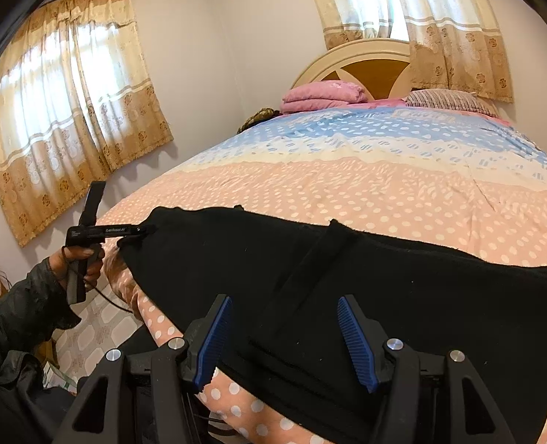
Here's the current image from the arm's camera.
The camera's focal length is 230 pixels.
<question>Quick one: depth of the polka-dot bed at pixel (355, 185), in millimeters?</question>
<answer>about 305 mm</answer>
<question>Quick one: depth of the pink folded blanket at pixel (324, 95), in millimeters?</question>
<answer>about 1337 mm</answer>
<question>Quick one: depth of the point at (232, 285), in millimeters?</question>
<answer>about 189 mm</answer>
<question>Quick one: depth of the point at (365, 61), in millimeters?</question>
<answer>about 1321 mm</answer>
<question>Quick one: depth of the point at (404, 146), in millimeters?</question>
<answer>about 435 mm</answer>
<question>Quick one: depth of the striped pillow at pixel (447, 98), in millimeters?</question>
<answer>about 932 mm</answer>
